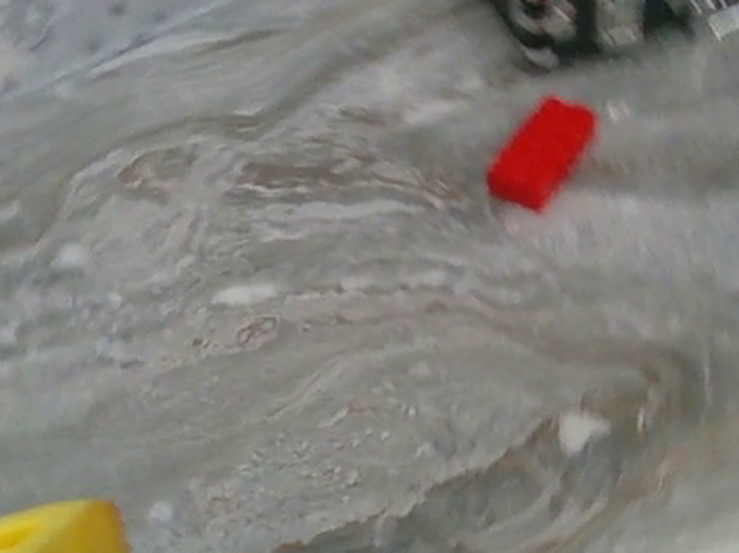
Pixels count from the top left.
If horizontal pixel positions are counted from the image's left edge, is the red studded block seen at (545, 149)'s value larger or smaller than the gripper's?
larger
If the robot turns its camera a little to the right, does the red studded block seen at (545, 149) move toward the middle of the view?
yes
